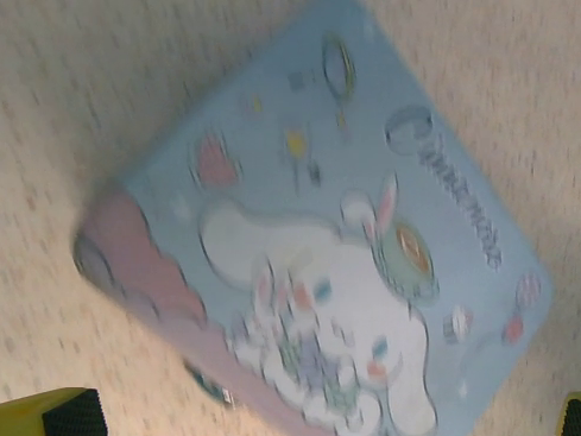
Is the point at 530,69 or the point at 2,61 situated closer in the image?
the point at 2,61

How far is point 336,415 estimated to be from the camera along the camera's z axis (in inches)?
6.52

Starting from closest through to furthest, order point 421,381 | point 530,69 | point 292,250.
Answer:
point 292,250, point 421,381, point 530,69

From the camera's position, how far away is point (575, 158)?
1.074 ft

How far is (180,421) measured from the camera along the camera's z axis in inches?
8.56

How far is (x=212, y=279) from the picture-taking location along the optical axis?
0.146m

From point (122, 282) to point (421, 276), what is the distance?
109mm

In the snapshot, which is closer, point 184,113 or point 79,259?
point 79,259

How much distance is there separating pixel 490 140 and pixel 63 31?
24.1 centimetres

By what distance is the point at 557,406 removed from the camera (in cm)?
33.0

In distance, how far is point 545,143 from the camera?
1.029 ft

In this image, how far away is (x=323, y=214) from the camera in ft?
0.528

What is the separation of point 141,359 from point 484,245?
0.524 ft

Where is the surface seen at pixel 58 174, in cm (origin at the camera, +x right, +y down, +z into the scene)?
(-9.5, -1.8, 19.6)

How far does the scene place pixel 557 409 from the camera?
0.330 meters

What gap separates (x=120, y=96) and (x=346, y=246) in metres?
0.118

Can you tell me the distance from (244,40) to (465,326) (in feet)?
0.542

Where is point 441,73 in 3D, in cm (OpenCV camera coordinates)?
(9.0, -8.6, 27.4)

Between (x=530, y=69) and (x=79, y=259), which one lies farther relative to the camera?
(x=530, y=69)

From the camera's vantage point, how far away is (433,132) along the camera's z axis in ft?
0.584

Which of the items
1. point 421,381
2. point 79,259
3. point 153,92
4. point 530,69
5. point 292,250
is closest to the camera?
point 79,259

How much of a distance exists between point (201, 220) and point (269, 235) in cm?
2.3

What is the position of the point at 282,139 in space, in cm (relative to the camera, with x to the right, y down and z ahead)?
(-0.2, -2.6, 15.4)
